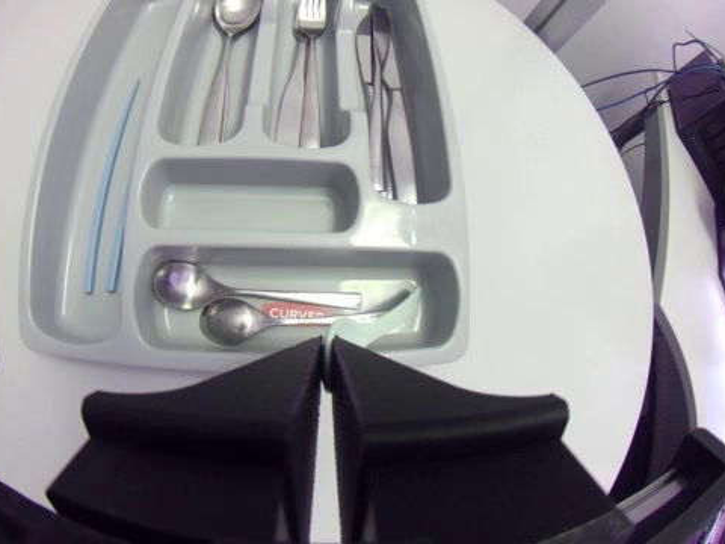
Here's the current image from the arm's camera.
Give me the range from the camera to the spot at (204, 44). 225 millimetres.
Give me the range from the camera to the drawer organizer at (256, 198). 208 millimetres.
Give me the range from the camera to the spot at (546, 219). 286 millimetres.
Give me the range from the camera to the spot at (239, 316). 198 millimetres.
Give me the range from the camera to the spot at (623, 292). 306 millimetres.
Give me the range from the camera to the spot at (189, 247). 169 millimetres.
